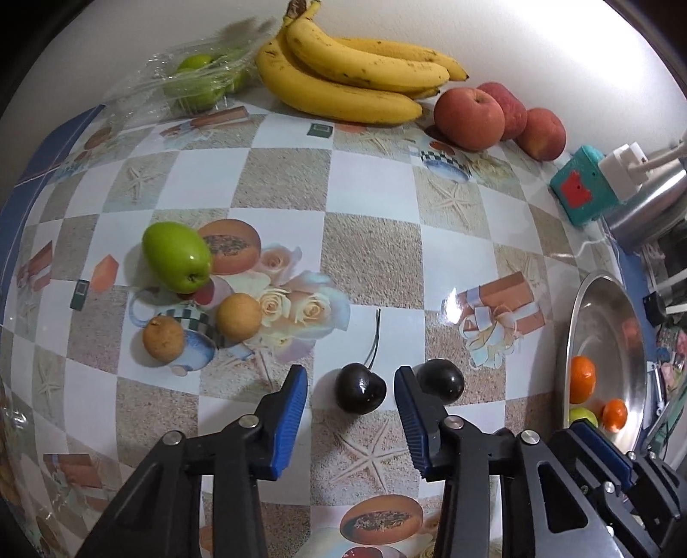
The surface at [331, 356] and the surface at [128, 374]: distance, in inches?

Approximately 5.3in.

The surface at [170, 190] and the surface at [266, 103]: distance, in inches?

Approximately 5.3in.

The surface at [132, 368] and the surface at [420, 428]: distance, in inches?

Approximately 6.6in.

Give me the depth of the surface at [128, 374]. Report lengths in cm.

Approximately 12.0cm.

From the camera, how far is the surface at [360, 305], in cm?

Approximately 15.6cm.

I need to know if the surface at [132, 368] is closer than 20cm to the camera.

Yes.

